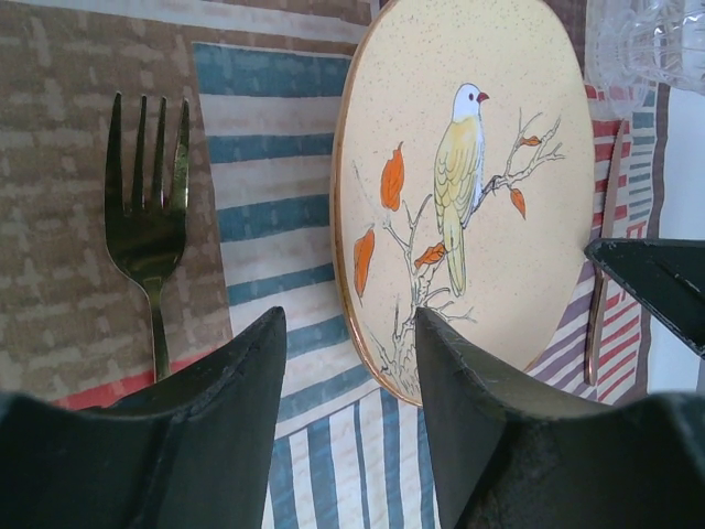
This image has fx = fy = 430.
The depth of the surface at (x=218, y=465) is 76 mm.
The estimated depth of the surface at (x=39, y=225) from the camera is 118 mm.
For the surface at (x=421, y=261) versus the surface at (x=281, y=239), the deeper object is the surface at (x=421, y=261).
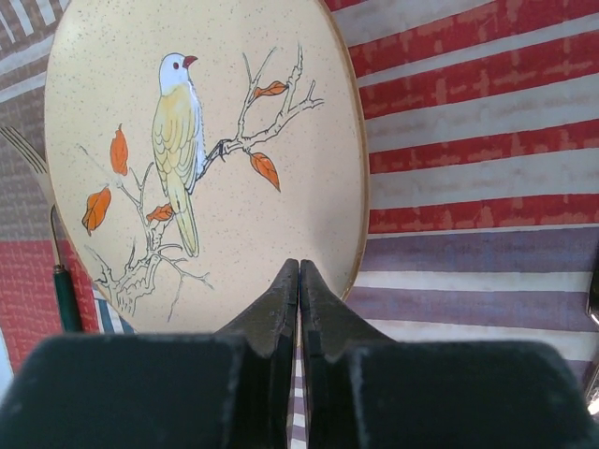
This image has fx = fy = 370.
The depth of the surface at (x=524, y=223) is 133 mm.
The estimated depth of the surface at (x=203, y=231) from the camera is 196 mm.
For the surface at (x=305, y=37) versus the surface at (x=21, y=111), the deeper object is the surface at (x=21, y=111).
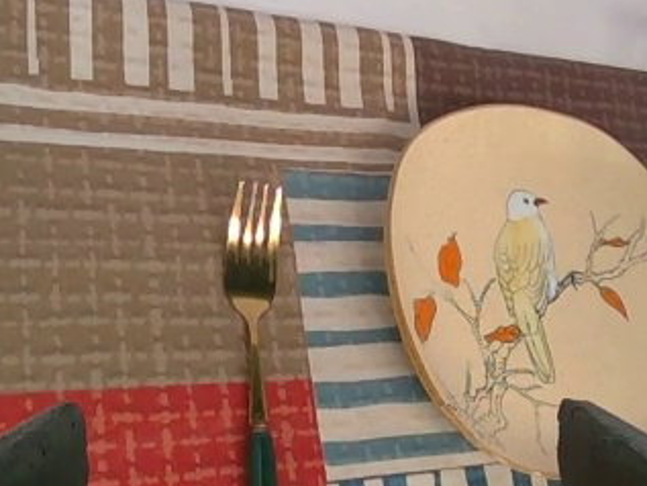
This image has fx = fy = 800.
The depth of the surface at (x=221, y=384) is 327 mm.
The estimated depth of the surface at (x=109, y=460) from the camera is 298 mm.
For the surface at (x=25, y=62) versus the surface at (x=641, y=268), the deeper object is the surface at (x=641, y=268).
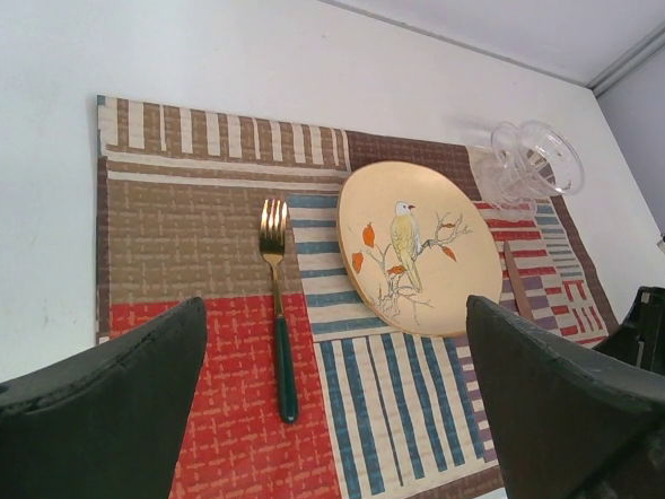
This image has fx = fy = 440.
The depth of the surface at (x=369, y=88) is 557 mm.
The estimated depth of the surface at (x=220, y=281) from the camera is 368 mm.
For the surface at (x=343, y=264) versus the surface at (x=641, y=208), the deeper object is the surface at (x=641, y=208).
